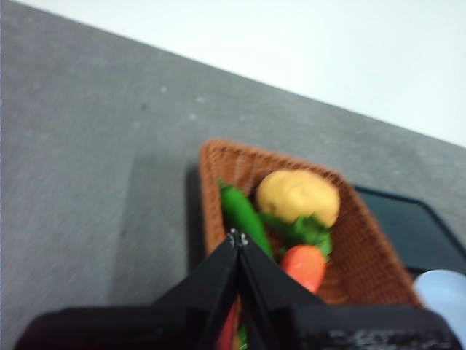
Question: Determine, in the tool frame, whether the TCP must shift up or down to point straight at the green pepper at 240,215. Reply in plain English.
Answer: In the tool frame, pointing straight at the green pepper at 240,215 requires the gripper to move down.

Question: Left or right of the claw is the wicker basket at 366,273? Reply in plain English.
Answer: Right, I think.

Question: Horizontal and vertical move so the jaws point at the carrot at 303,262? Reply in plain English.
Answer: Move 5.7 centimetres to the right and 10.1 centimetres down to align with the carrot at 303,262.

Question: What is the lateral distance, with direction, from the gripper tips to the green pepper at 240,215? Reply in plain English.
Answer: 0.2 centimetres to the right, roughly.

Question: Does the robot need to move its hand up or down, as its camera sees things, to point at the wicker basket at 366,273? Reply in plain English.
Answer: Looks like down.

